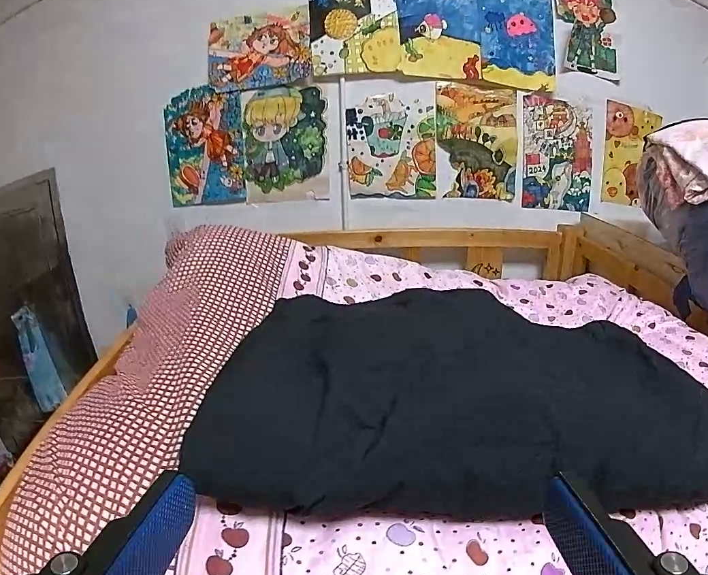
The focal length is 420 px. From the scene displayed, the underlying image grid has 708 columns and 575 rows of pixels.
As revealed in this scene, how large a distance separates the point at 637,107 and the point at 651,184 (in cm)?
61.6

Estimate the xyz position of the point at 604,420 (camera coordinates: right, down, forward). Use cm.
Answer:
(18.9, 9.3, 26.4)

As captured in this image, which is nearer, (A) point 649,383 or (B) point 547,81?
(A) point 649,383

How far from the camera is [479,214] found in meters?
1.27

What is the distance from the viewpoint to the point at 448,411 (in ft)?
0.87

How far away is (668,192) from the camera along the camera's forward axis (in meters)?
0.65

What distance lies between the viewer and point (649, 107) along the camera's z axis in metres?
1.13

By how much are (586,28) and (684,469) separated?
138.9 cm

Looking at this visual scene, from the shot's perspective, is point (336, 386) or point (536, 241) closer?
point (336, 386)

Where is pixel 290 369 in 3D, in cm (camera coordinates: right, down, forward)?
(-5.0, 6.3, 32.0)

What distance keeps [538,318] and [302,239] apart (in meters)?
0.75

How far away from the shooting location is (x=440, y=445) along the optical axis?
0.25m

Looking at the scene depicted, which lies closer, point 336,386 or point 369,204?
point 336,386

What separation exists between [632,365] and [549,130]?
103.3 centimetres

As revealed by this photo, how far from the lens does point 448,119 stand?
3.848 ft

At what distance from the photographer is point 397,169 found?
4.015 feet

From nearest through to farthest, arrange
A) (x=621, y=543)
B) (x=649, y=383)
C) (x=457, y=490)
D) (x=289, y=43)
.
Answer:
1. (x=621, y=543)
2. (x=457, y=490)
3. (x=649, y=383)
4. (x=289, y=43)

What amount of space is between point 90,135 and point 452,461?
147.1cm

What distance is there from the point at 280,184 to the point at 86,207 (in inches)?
27.84

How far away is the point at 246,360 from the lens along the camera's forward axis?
33.9 centimetres

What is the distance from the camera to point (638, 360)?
1.303ft

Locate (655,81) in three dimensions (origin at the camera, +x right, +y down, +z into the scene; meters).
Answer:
(1.044, -0.799, 1.088)

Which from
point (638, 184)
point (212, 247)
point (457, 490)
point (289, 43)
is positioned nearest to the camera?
point (457, 490)
